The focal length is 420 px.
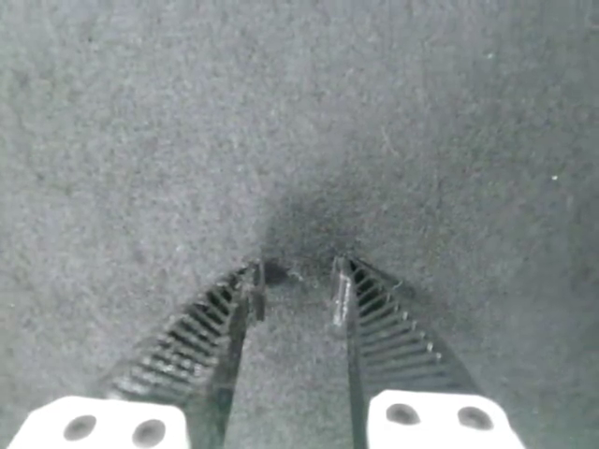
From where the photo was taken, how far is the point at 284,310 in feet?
0.467

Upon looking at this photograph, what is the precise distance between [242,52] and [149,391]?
0.091 meters

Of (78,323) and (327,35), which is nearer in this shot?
(327,35)

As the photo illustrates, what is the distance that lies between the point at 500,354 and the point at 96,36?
159 mm

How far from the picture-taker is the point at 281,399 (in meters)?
0.151

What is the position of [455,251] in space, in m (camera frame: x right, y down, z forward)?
(0.050, 0.010, 0.133)

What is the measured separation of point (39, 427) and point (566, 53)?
0.150m

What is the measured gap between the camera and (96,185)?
0.445 feet

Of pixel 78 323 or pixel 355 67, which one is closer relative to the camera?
pixel 355 67

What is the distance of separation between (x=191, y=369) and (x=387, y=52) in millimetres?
96

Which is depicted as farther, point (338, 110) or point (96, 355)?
point (96, 355)

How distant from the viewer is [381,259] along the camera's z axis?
13.5cm

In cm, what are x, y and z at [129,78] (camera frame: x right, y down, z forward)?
(-4.9, -4.2, 12.6)

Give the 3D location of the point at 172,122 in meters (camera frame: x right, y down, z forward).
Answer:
(-0.037, -0.029, 0.129)

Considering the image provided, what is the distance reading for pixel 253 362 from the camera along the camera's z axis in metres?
0.148

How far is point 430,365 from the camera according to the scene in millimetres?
88

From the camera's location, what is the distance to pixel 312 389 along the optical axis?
14.9 cm

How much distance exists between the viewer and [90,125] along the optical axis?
0.429ft

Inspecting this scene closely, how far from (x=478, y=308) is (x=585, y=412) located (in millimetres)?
54

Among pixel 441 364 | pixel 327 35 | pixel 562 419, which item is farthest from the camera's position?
pixel 562 419

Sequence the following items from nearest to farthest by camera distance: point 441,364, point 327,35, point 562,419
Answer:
point 441,364 < point 327,35 < point 562,419

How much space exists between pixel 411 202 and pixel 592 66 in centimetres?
6.1

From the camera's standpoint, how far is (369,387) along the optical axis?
0.275 feet
